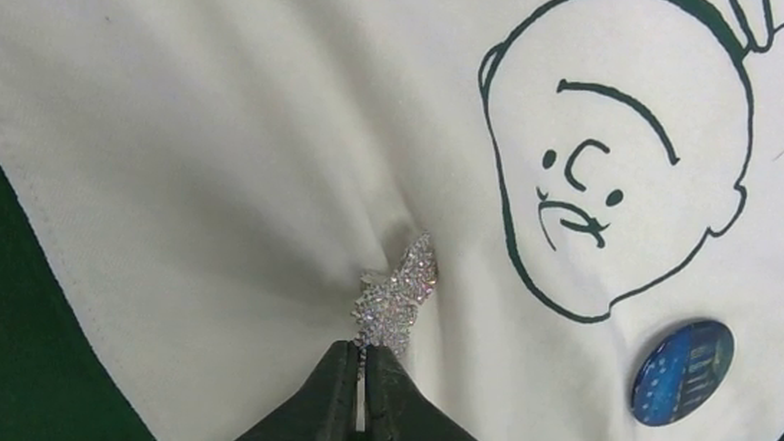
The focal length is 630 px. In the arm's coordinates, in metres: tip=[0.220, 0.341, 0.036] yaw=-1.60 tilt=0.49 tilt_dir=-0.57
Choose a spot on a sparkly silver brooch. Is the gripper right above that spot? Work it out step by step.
Sparkly silver brooch: pixel (395, 292)
Going straight down, the gripper lands at: (339, 309)
Offset right in the image ~ 0.014 m
Offset up in the image ~ 0.006 m
Image right, in the arm's axes = (cos(yaw), sin(yaw)) = (cos(-1.60), sin(-1.60)) = (-0.029, -1.000)
Image up, in the arm's axes = (-sin(yaw), cos(yaw)) = (1.000, -0.029)
Move = offset right * image right + offset up * image up = 0.014 * (-0.029, -1.000) + 0.006 * (1.000, -0.029) = (0.006, -0.014) m
Goal = tip + move = (0.220, 0.341) + (0.006, -0.014) = (0.226, 0.327) m
Length of the move = sqrt(0.006**2 + (-0.014)**2) = 0.015 m
Lined up (within 0.02 m)? 0.015 < 0.02, so yes
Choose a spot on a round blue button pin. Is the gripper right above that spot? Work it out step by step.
Round blue button pin: pixel (682, 372)
Going straight down, the gripper lands at: (339, 309)
Offset right in the image ~ 0.119 m
Offset up in the image ~ -0.043 m
Image right, in the arm's axes = (cos(yaw), sin(yaw)) = (cos(-1.60), sin(-1.60)) = (-0.029, -1.000)
Image up, in the arm's axes = (-sin(yaw), cos(yaw)) = (1.000, -0.029)
Move = offset right * image right + offset up * image up = 0.119 * (-0.029, -1.000) + (-0.043) * (1.000, -0.029) = (-0.046, -0.118) m
Goal = tip + move = (0.220, 0.341) + (-0.046, -0.118) = (0.174, 0.223) m
Length of the move = sqrt((-0.046)**2 + (-0.118)**2) = 0.127 m
Lined up (within 0.02 m)? 0.127 >= 0.02, so no
